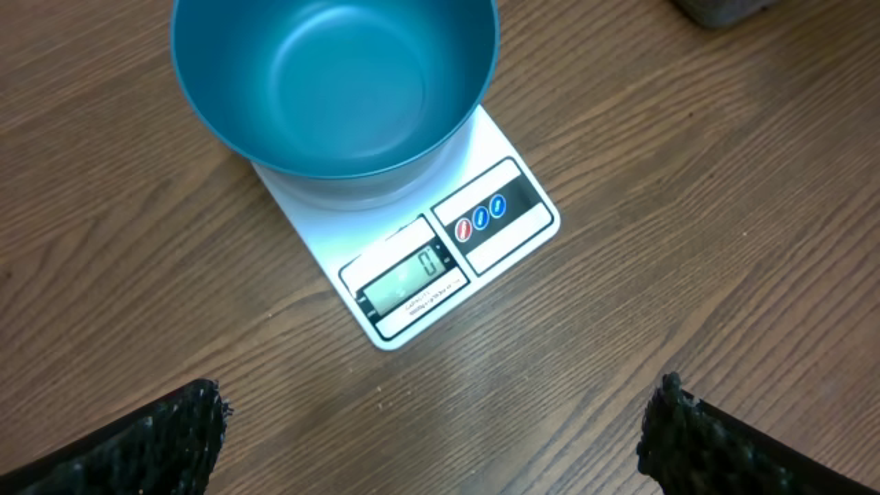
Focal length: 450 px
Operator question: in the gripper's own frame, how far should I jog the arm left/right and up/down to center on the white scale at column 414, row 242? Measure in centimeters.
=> It's 1.8 centimeters to the left and 5.4 centimeters down.
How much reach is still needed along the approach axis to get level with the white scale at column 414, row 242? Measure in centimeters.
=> About 19.5 centimeters.
